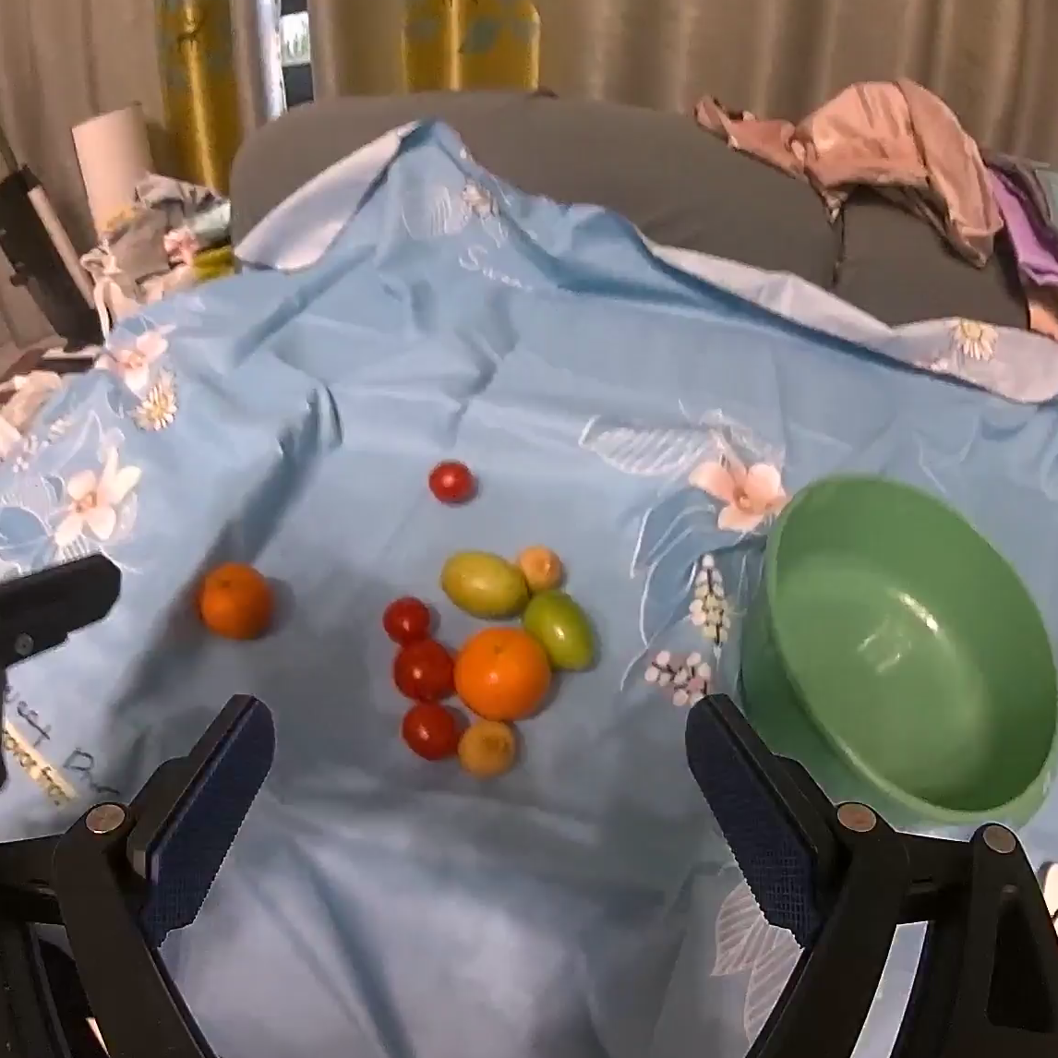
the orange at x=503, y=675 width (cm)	3.5
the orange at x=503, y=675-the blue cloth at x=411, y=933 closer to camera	blue cloth
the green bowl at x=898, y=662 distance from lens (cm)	21.4
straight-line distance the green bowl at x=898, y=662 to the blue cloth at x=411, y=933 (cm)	24.0
